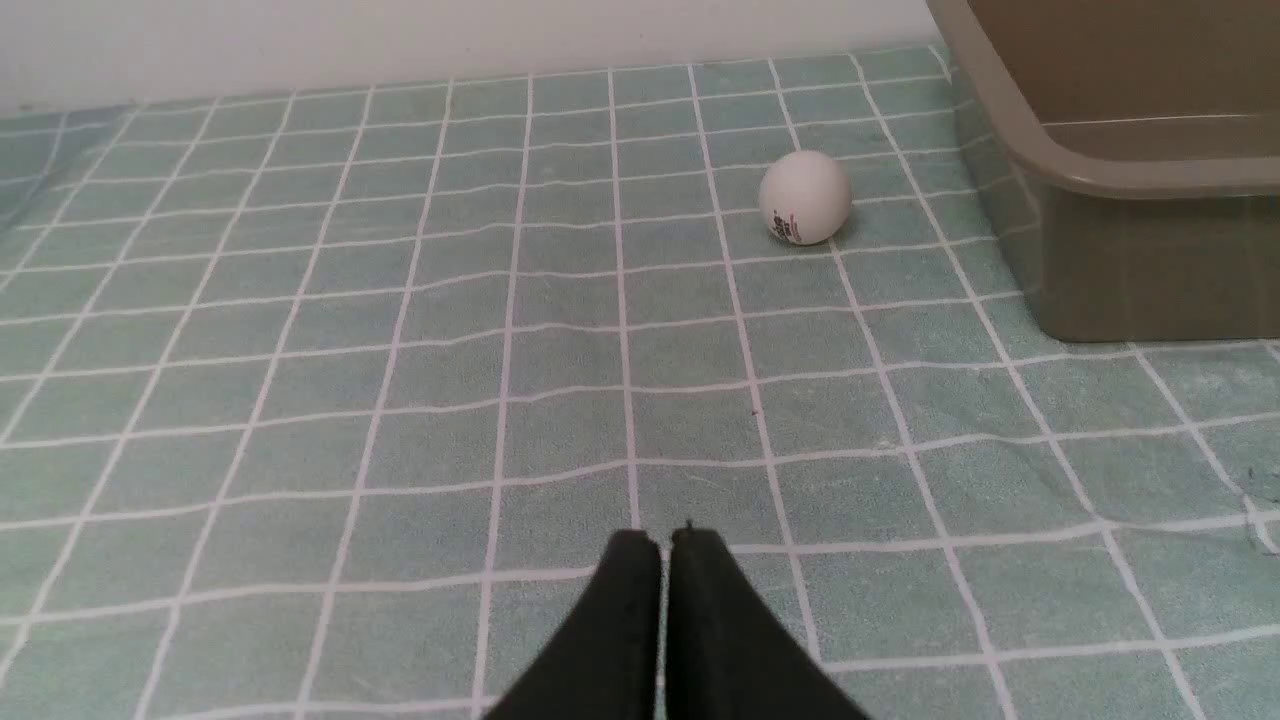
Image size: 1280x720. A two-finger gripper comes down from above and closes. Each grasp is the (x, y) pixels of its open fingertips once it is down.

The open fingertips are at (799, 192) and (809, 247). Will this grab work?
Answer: Yes

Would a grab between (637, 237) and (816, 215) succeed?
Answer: No

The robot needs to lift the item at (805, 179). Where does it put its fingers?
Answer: [[747, 249], [856, 185]]

